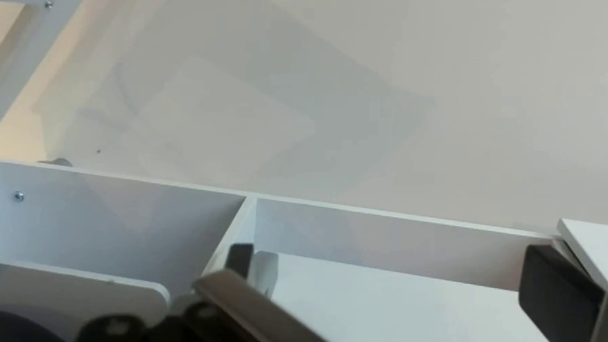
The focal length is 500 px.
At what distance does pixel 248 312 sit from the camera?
4.04 inches

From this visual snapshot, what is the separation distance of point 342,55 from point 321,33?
0.086 feet

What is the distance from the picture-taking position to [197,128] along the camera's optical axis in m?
0.48

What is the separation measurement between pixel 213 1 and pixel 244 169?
0.16 m

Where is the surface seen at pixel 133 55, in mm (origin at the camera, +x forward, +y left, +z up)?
(466, 158, 106)

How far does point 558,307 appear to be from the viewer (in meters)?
0.14

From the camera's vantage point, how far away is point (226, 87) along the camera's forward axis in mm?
465

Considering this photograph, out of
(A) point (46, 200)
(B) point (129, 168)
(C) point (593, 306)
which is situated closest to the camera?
(C) point (593, 306)

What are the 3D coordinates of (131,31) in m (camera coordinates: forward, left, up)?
(0.458, 0.156, 0.126)

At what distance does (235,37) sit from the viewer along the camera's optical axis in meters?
0.45

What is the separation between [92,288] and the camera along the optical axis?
0.973ft

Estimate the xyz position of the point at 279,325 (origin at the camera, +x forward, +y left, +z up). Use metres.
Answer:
(0.097, 0.005, -0.030)

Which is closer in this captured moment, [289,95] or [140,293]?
[140,293]

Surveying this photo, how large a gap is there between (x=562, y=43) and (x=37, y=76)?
47.3 centimetres

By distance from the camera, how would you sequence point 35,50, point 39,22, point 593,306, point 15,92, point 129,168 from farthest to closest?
point 129,168 → point 15,92 → point 35,50 → point 39,22 → point 593,306

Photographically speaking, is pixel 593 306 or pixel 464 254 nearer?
pixel 593 306

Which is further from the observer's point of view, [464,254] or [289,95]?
[289,95]

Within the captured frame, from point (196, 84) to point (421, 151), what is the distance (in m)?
0.22

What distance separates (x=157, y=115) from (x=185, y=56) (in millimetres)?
66

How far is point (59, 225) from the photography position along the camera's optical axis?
0.45m

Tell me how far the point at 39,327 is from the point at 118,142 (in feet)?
0.79

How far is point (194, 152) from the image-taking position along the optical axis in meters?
0.49

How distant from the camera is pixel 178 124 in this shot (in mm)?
484
